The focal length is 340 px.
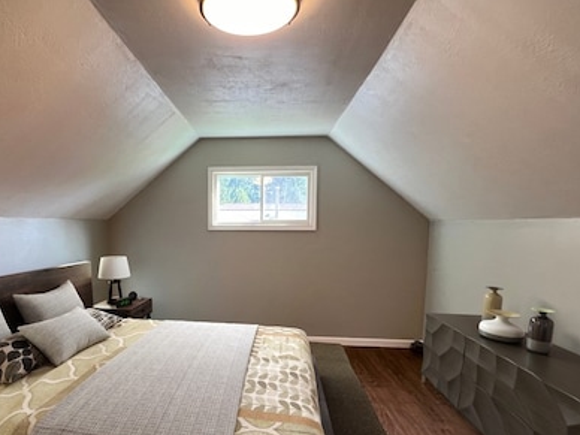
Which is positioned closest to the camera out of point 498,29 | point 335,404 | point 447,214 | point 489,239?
point 498,29

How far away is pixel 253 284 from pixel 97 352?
2.20 meters

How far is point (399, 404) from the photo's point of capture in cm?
271

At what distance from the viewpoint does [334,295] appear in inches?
161

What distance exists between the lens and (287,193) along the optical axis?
424cm

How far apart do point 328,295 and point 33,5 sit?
360 centimetres

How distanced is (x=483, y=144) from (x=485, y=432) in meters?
1.79

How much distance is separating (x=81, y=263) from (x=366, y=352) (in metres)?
3.27

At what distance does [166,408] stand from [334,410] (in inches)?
61.0

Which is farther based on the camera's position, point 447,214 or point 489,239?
point 447,214

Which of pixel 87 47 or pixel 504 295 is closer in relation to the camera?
pixel 87 47

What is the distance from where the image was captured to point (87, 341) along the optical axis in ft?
6.81

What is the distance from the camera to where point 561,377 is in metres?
1.84

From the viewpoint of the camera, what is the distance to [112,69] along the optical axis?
1992 mm

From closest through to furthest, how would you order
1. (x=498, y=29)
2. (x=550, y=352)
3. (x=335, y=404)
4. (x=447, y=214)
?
(x=498, y=29) → (x=550, y=352) → (x=335, y=404) → (x=447, y=214)

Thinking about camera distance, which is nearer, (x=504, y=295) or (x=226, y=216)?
(x=504, y=295)

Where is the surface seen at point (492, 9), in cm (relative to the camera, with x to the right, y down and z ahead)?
(74, -77, 158)

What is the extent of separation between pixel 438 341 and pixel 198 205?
113 inches

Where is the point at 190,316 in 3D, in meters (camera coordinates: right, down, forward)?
(-1.29, 1.26, 4.00)

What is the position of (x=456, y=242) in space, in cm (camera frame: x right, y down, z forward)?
(154, 30, 360)

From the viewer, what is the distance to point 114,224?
402 centimetres

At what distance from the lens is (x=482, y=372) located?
90.5 inches

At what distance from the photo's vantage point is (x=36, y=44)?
1484 mm
